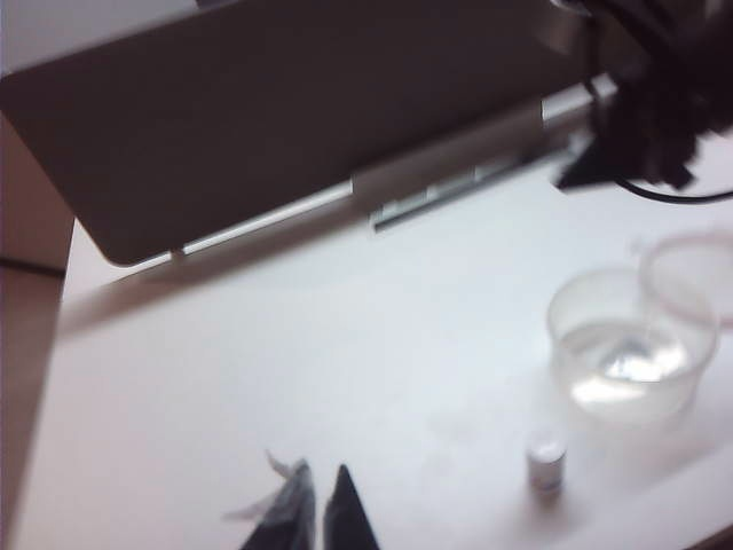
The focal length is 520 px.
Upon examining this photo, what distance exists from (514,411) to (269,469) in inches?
10.26

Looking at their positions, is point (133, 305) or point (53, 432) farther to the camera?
point (133, 305)

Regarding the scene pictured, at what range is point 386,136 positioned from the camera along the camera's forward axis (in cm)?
83.2

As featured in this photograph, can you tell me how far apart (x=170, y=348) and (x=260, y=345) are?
129 millimetres

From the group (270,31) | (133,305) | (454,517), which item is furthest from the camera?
(133,305)

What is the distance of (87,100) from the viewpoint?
25.39 inches

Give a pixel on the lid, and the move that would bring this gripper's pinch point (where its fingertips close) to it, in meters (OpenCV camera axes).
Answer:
[694,268], offset (0.396, -0.047, 0.540)

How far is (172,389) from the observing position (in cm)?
64.8

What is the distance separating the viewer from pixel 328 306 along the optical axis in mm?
709

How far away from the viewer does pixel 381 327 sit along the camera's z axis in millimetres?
661

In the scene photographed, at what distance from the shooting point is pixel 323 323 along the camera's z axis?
68.6 centimetres

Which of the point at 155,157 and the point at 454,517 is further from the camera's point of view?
the point at 155,157

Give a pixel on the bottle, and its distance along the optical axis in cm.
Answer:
(546, 464), 44.4 cm

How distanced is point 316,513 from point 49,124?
1.837ft

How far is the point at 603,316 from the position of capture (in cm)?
61.0

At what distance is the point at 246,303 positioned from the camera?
74.5 centimetres

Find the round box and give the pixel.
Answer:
[629,360]

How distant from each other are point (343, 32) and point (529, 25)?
0.997ft

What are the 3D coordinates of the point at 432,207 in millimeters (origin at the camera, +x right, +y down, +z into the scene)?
(90, -110, 832)

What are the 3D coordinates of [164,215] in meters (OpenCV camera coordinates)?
(-0.315, -0.090, 0.776)
